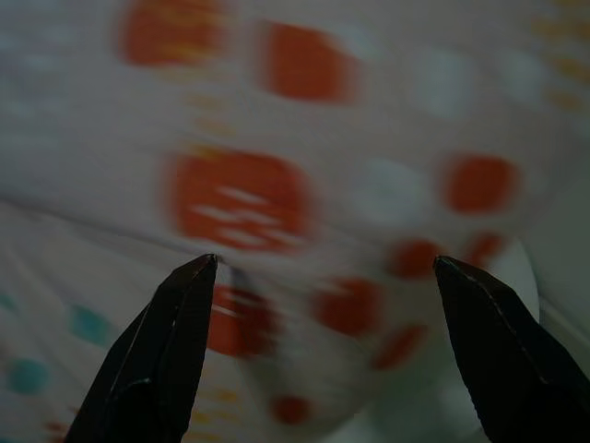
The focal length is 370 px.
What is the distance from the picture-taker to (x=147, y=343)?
0.236 feet

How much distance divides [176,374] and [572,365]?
0.08 metres

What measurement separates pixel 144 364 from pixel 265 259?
0.06m

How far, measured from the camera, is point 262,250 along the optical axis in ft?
0.40

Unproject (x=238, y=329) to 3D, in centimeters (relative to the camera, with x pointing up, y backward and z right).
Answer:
(-4.1, -13.5, -2.1)

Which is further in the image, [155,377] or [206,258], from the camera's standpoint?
[206,258]

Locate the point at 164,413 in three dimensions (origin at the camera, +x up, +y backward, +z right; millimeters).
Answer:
(-38, -71, -25)

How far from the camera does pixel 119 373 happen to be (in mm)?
67

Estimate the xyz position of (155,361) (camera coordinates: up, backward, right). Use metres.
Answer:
(-0.027, -0.068, -0.026)

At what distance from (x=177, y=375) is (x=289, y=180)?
2.45 inches

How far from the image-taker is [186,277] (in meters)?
0.09

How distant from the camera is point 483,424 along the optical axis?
0.08m

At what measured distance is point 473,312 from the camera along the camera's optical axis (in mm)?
90

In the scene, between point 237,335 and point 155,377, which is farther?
point 237,335

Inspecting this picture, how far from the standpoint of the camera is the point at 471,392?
0.293 ft

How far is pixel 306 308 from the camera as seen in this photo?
0.434 feet

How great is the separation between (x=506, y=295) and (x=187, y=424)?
7.8 cm

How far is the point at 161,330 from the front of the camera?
7.5 cm
